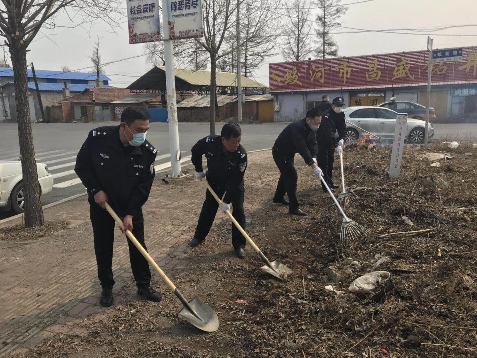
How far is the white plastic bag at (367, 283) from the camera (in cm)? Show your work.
Edge pixels: (349, 291), (389, 273)
Actual size ≈ 39.6 cm
Size in the image = √((389 - 349)² + (291 - 273)²) = 44 px
Focal length ≈ 360 px
Distance from the camera = focal length × actual size / size in the image = 360 × 39.6 / 44 = 324.0 cm
